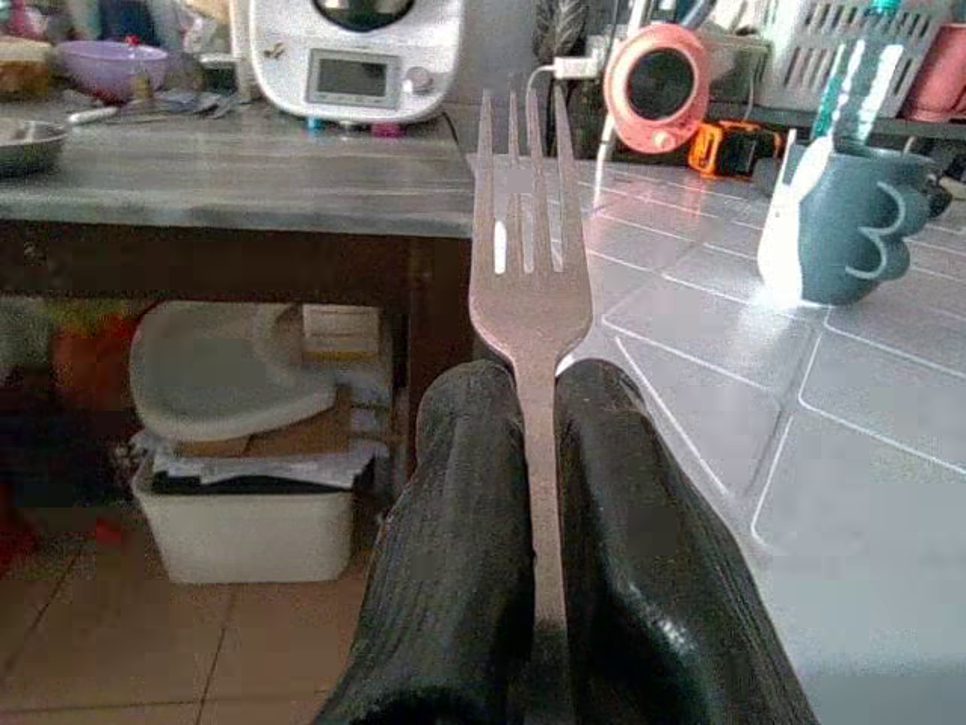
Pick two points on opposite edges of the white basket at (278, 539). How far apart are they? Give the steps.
Real size ≈ 30.8 cm
Edge pixels: (149, 520), (349, 550)
Size in the image = √((349 − 149)² + (550 − 520)²) = 202 px
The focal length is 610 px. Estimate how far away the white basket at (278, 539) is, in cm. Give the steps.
Distance from the camera = focal length × real size / size in the image = 610 × 30.8 / 202 = 93.0 cm
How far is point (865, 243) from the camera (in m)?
0.35
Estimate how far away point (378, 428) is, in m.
0.99
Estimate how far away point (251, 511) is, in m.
0.92
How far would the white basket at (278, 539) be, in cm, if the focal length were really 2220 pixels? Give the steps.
Distance from the camera = focal length × real size / size in the image = 2220 × 30.8 / 202 = 338.5 cm
